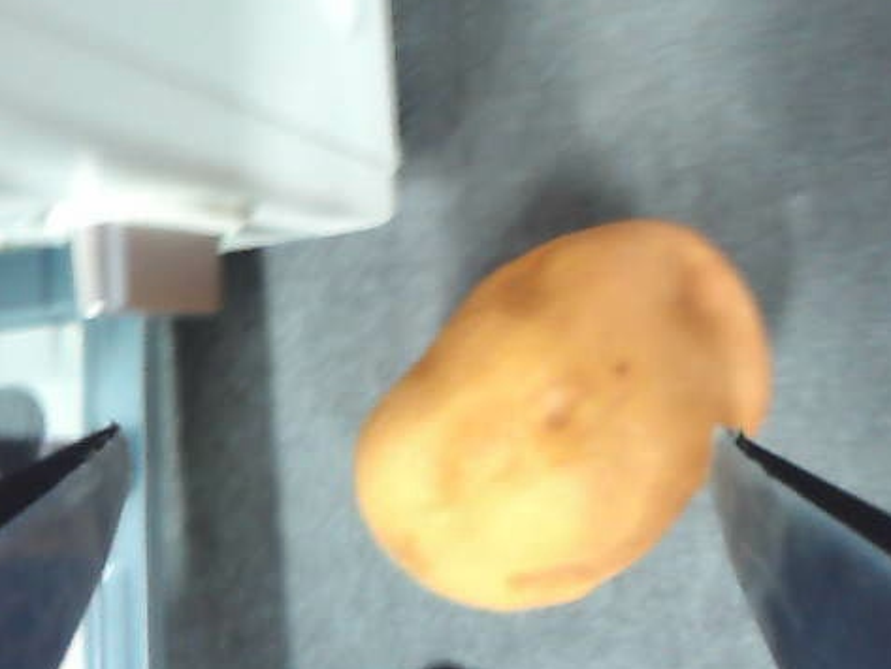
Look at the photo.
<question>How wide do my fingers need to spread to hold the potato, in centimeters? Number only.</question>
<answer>5.8</answer>
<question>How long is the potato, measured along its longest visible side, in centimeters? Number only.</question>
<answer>9.0</answer>
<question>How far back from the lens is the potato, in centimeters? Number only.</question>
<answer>15.6</answer>
